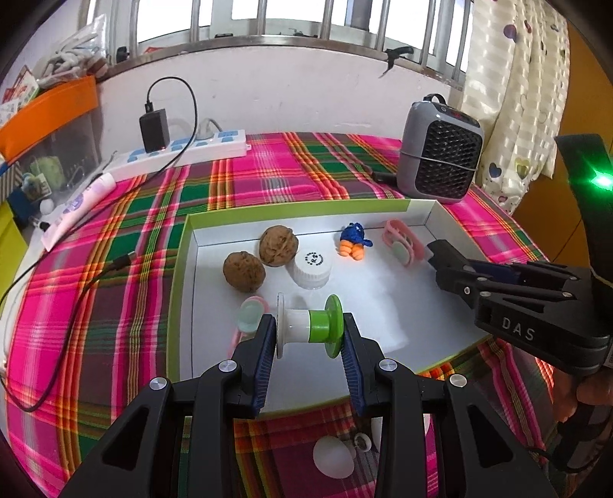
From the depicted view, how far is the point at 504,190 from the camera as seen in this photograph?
1.798 feet

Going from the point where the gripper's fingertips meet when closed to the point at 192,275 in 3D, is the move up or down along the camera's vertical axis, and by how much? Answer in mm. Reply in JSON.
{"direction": "up", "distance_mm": 24}

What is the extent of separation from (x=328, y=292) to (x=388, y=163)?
0.981 feet

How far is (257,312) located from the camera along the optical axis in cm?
13.0

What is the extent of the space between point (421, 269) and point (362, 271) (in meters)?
0.059

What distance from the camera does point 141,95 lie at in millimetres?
311

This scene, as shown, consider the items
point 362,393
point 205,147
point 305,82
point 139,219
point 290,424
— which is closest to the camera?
point 362,393

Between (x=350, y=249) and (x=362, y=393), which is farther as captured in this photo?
(x=350, y=249)

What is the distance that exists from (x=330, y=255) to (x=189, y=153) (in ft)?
0.893

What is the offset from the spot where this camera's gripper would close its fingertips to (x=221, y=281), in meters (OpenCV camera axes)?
(-0.064, -0.019, 0.038)

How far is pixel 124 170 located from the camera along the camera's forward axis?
27.0cm

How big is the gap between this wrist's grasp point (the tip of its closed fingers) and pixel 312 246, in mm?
86

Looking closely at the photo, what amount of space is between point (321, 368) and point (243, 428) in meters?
0.059

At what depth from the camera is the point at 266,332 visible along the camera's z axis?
0.098m

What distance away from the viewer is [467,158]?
0.228m

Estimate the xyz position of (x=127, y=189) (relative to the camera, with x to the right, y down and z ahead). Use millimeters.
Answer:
(-261, -104, 260)

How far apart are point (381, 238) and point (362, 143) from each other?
30.6 cm

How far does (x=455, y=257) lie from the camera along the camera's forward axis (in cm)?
16.6

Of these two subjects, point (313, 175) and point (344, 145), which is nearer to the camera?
point (313, 175)

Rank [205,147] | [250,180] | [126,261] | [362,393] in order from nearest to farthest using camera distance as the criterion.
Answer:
[362,393], [126,261], [250,180], [205,147]

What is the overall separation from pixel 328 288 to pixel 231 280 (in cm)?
7.0

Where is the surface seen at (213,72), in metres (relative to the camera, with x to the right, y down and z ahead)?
(-0.187, -0.380, 0.337)

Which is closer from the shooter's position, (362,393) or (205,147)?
(362,393)

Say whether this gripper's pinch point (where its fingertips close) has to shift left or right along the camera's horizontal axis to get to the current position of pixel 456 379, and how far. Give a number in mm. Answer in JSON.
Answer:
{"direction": "right", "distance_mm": 52}

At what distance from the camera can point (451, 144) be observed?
21.6cm

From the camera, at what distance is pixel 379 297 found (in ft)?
0.563

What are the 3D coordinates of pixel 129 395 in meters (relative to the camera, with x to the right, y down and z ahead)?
(-0.113, 0.086, 0.100)
